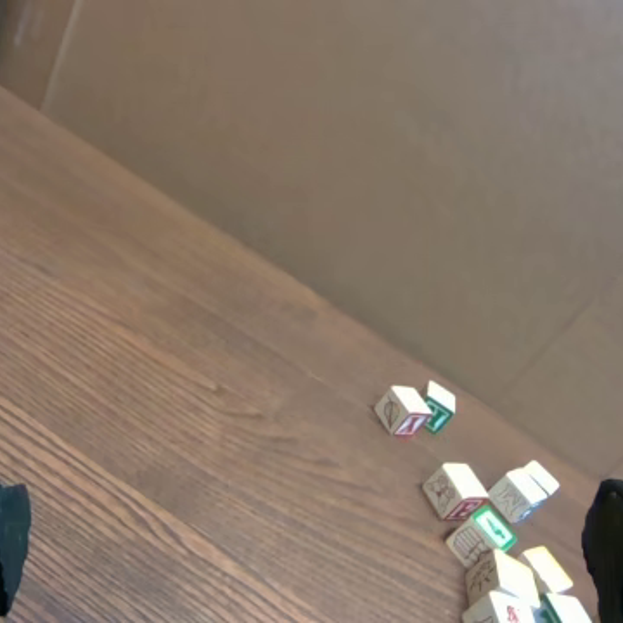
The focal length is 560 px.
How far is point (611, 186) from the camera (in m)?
0.528
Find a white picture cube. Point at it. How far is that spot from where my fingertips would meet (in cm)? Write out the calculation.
Where the fingertips would meet: pixel (279, 511), depth: about 9.5 cm
White picture cube: pixel (500, 573), depth: about 34.7 cm
Ahead = object depth - fingertip depth = 34.7 - 9.5 = 25.2 cm
Right of the fingertips: about 13.5 cm
Down from the fingertips: about 12.8 cm
Distance = sqrt(ahead^2 + right^2 + down^2) = sqrt(25.2^2 + 13.5^2 + 12.8^2) = 31.3 cm
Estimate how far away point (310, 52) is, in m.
0.578
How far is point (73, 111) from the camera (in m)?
0.687
